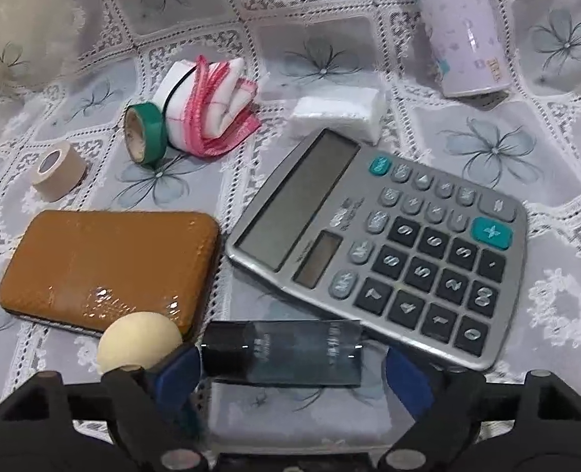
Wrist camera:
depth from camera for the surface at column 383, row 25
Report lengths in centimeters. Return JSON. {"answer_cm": 30.2}
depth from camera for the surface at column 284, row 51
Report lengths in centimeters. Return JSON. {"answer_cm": 34.0}
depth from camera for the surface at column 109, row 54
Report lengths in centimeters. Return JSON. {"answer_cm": 36.3}
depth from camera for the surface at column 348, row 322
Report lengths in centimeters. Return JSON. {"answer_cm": 15.6}
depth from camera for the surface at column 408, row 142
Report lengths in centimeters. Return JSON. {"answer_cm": 26.5}
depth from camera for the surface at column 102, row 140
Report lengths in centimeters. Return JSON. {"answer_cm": 32.1}
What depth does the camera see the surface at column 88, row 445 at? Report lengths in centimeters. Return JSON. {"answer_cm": 5.3}
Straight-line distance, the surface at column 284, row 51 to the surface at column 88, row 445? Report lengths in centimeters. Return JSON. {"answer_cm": 35.8}
